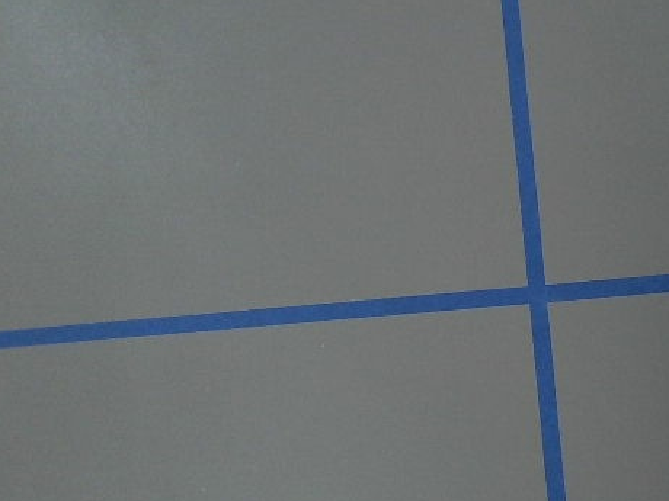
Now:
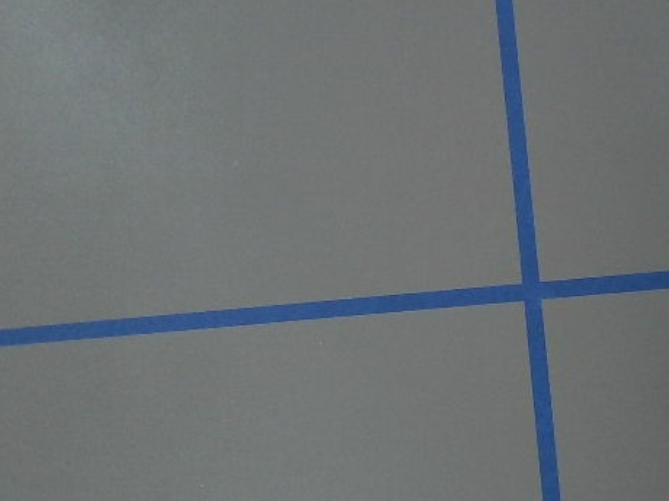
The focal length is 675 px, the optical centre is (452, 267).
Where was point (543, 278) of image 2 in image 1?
[548, 281]
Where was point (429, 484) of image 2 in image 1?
[433, 489]
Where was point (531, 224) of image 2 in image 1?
[537, 226]
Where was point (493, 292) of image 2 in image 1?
[498, 295]
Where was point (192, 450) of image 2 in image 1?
[193, 454]
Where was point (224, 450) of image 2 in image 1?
[226, 454]
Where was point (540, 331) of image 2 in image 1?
[545, 335]
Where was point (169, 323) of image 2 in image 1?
[170, 325]
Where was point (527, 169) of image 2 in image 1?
[532, 170]
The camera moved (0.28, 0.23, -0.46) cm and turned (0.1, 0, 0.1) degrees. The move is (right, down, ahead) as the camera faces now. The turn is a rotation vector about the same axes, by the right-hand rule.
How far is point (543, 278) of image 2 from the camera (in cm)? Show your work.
Match in image 1: (548, 281)
Lens distortion: small
Without the rotation = (548, 281) rotated by (-0.1, 0, -0.1) degrees = (548, 282)
Shift in x = 548 - 543 = 5 px, too small to triangulate
Estimated depth ≈ 38.4 cm
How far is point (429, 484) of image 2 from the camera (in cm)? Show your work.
Match in image 1: (433, 489)
Lens distortion: small
Without the rotation = (433, 489) rotated by (-0.1, 0, -0.1) degrees = (433, 490)
Shift in y = 490 - 484 = 6 px, too small to triangulate
Estimated depth ≈ 37.9 cm
